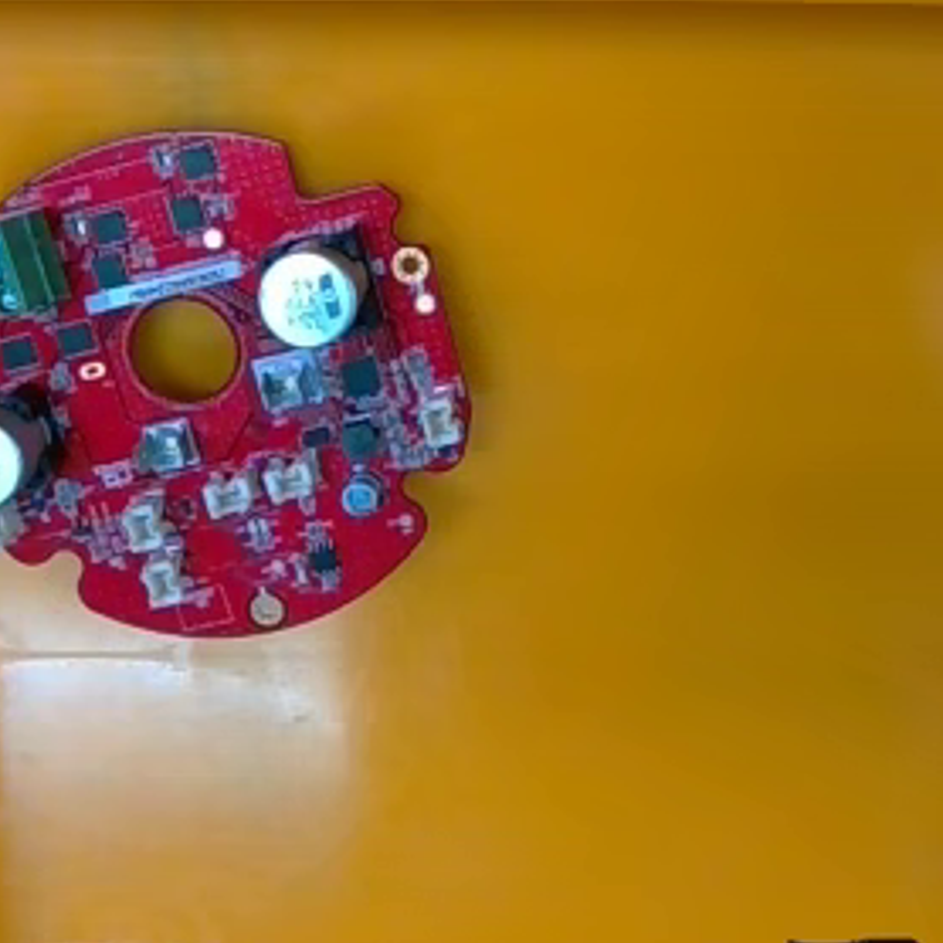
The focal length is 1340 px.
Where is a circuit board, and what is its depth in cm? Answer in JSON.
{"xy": [191, 385], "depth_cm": 23.4}
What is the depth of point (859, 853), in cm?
29.1
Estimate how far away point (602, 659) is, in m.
0.269
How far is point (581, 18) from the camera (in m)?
0.217
